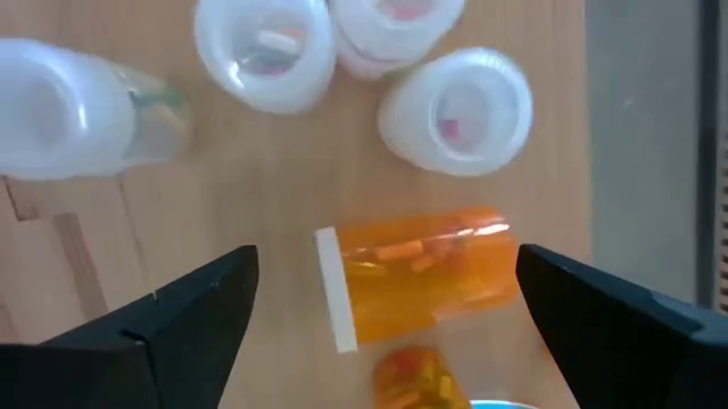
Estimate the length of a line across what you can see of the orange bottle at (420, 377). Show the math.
True span: about 3.6 cm
Edge pixels: (374, 377), (453, 377)
Span in the image = 453 - 374 = 79 px
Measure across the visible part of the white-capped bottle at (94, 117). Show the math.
True span: about 3.0 cm
Edge pixels: (94, 57), (94, 175)
Span in the image = 175 - 57 = 118 px
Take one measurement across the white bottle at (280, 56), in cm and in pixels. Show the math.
True span: about 3.3 cm
Edge pixels: (200, 56), (334, 56)
Span in the image = 334 - 200 = 134 px
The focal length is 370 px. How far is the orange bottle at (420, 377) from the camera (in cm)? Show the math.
Depth = focal length * true span / span in the image = 370 * 3.6 / 79 = 16.9 cm
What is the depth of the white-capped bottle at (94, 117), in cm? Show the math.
Depth = focal length * true span / span in the image = 370 * 3.0 / 118 = 9.4 cm
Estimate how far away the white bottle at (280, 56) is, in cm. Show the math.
Depth = focal length * true span / span in the image = 370 * 3.3 / 134 = 9.1 cm
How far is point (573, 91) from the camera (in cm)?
16.2
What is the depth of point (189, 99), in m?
0.146
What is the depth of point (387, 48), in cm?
9.8
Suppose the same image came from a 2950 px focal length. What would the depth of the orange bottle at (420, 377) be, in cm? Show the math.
Depth = focal length * true span / span in the image = 2950 * 3.6 / 79 = 134.4 cm
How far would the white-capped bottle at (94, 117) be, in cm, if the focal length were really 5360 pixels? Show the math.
Depth = focal length * true span / span in the image = 5360 * 3.0 / 118 = 136.3 cm
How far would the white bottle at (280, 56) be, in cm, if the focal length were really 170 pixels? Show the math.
Depth = focal length * true span / span in the image = 170 * 3.3 / 134 = 4.2 cm
